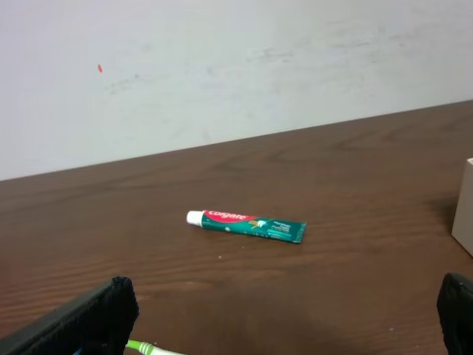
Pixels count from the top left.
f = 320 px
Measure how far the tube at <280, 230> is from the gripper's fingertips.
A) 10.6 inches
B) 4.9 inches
A)
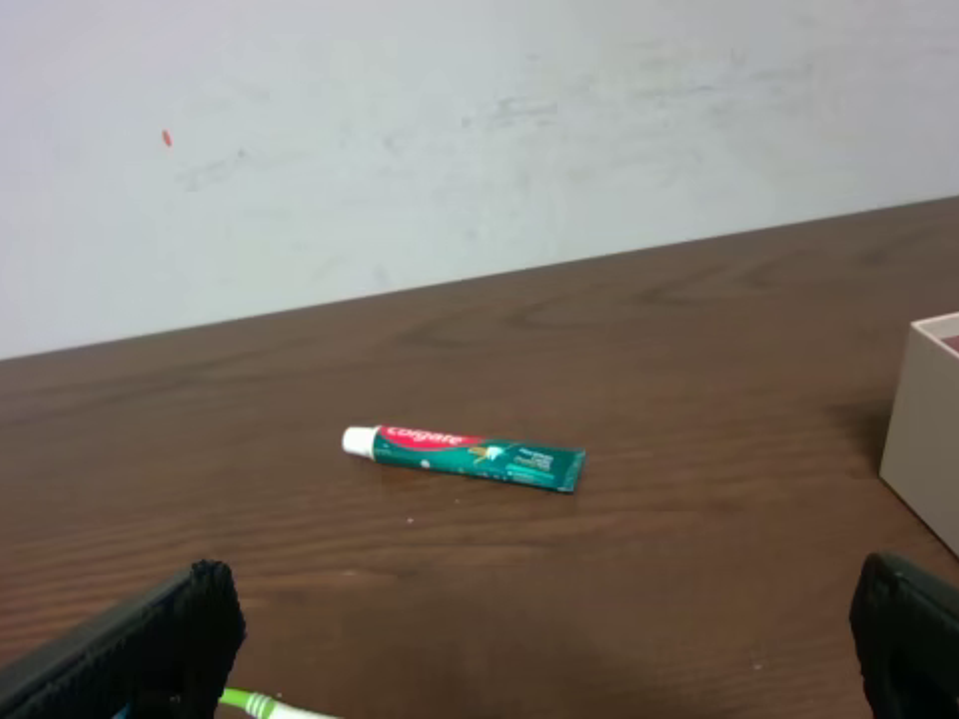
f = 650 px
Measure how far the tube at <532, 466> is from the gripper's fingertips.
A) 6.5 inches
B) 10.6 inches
B)
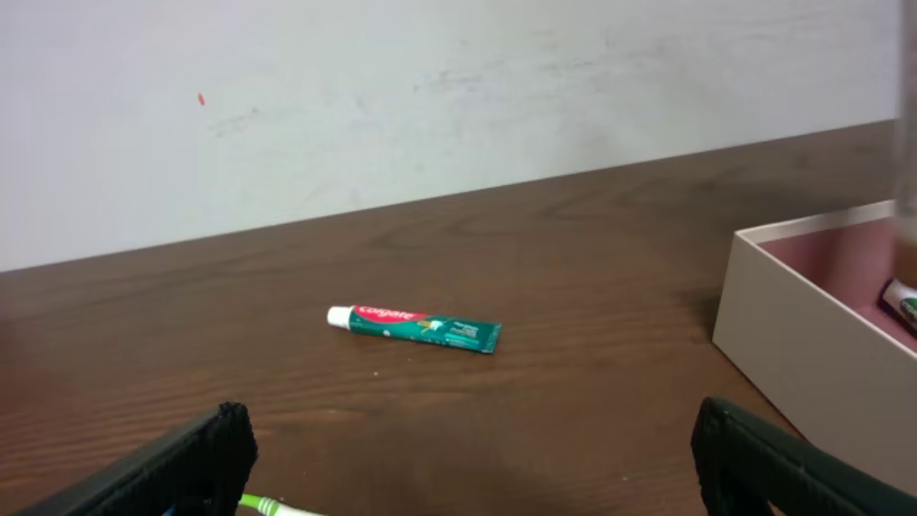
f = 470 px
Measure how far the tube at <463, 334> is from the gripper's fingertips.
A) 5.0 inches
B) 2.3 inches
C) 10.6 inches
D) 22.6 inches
C)
